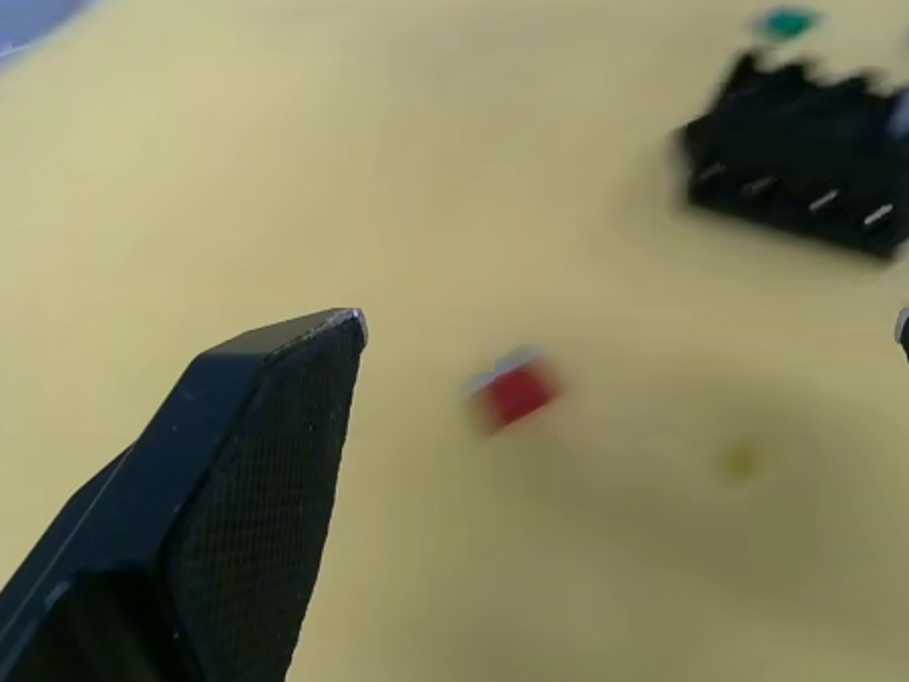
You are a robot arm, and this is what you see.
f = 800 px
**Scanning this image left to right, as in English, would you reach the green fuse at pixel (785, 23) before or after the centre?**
after

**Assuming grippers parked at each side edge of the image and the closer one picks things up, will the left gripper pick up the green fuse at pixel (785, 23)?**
no

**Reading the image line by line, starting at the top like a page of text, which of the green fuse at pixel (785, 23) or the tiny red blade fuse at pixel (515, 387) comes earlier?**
the green fuse

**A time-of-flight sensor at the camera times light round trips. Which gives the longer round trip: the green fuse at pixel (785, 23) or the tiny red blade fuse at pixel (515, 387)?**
the green fuse

